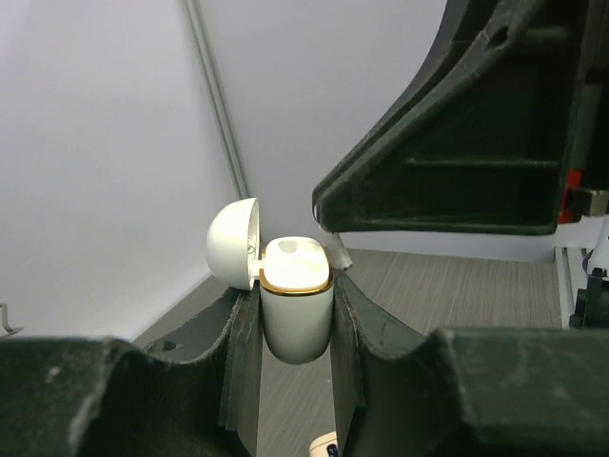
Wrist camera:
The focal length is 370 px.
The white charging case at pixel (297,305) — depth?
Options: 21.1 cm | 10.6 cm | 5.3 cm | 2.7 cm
10.6 cm
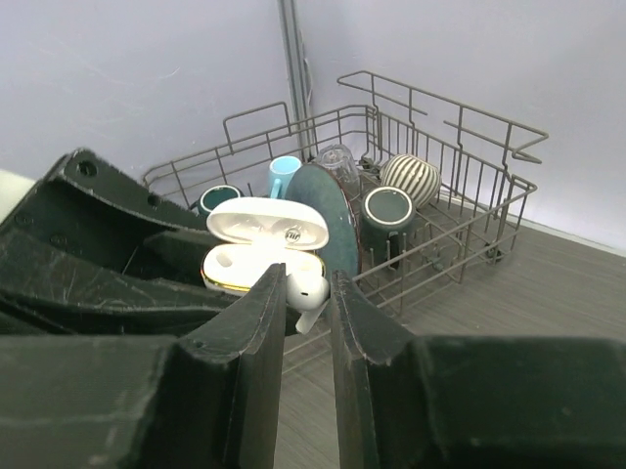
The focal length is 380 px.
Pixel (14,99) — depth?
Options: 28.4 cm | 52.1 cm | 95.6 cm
52.1 cm
